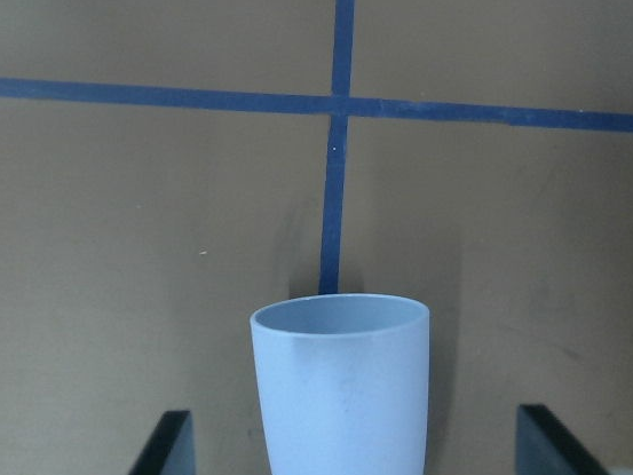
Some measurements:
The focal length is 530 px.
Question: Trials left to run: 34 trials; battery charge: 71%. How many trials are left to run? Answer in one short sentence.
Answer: There are 34 trials left to run.

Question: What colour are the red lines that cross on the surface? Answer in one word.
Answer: Blue

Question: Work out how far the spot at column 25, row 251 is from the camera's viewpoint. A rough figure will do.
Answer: 0.27 meters

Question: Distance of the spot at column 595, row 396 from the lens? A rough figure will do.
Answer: 0.28 meters

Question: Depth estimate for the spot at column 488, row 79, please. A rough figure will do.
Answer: 0.28 meters

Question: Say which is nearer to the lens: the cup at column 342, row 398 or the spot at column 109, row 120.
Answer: the cup at column 342, row 398

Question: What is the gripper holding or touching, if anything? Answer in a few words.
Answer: Nothing, it's empty

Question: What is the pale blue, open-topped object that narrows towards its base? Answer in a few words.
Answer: A plain cup

